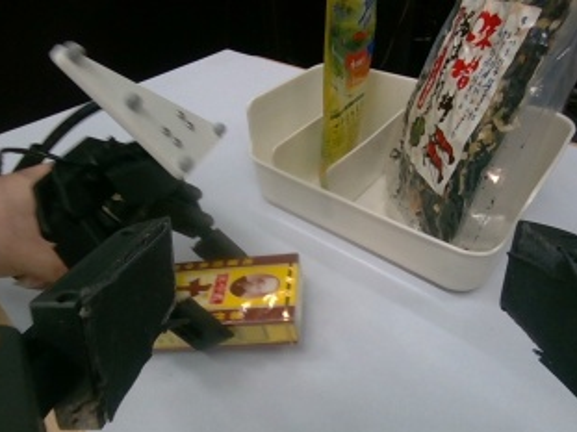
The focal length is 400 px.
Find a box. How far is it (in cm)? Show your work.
Pixel: (245, 290)
Opposite edges: (237, 259), (242, 346)
Size in pixels = sqrt((242 - 237)^2 + (346 - 259)^2) = 87 px
True size ≈ 5.9 cm
Distance from the camera = focal length * true size / size in pixels = 400 * 5.9 / 87 = 27.1 cm
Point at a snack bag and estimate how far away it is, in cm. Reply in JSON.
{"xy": [512, 50], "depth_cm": 22.7}
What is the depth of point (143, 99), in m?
0.204
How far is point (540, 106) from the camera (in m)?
0.212
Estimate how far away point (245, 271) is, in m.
0.270
